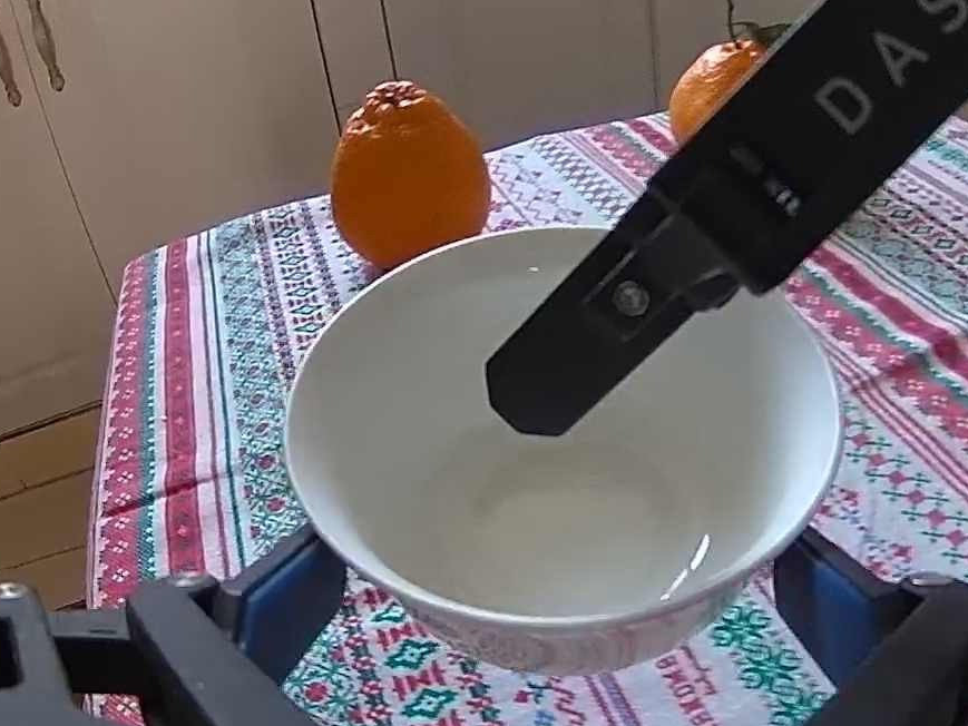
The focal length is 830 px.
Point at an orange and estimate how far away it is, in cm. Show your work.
Location: (407, 174)
Edge pixels: (331, 197), (475, 140)
Size in pixels = sqrt((475 - 331)^2 + (197 - 140)^2) = 155 px
Physical size ≈ 7.5 cm
Depth = focal length * physical size / size in pixels = 830 * 7.5 / 155 = 40.2 cm
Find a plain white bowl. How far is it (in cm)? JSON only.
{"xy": [586, 551], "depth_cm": 17.4}
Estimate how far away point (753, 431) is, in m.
0.167
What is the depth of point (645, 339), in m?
0.122
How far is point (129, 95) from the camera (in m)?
0.905
